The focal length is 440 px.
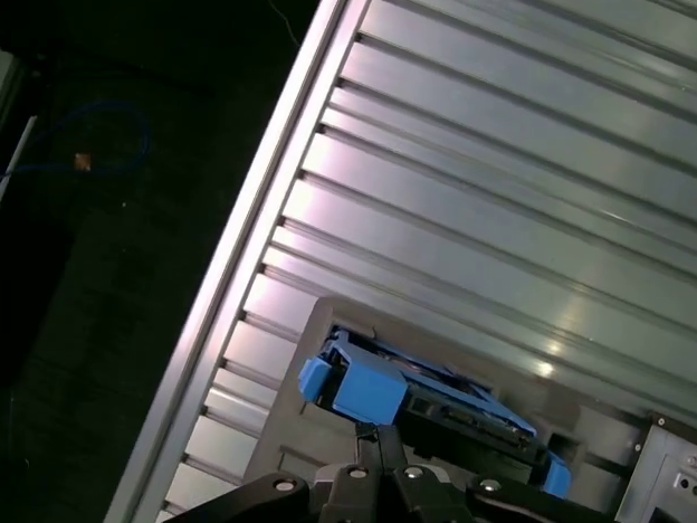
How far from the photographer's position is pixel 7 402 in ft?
3.732

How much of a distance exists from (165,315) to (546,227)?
103.3 cm

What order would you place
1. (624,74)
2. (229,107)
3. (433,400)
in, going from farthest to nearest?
1. (229,107)
2. (624,74)
3. (433,400)

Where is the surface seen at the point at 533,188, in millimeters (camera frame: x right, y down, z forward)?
(145, -57, 345)

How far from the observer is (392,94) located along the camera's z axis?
13.78 inches

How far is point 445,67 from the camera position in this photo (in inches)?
13.79

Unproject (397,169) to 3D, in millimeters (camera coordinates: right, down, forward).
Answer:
(38, -72, 348)

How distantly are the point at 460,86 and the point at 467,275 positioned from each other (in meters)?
0.149

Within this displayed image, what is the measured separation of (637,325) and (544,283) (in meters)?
0.080

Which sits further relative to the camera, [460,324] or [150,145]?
[150,145]

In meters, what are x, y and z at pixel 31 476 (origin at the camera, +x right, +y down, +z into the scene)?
(-0.823, 0.559, 1.134)

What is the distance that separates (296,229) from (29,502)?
128.7 centimetres

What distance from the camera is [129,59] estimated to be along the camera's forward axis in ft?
3.878

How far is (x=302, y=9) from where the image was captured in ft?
3.869

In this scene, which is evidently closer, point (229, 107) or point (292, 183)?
point (292, 183)

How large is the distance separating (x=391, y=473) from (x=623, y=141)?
1.126 ft

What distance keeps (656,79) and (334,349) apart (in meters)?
0.339

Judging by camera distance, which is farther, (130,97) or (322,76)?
(130,97)

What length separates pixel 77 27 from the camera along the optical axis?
3.895 ft

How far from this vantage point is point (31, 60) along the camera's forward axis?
42.28 inches

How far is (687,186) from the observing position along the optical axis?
0.343 meters

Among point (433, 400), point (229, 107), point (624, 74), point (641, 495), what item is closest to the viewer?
point (433, 400)

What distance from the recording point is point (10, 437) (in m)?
1.135
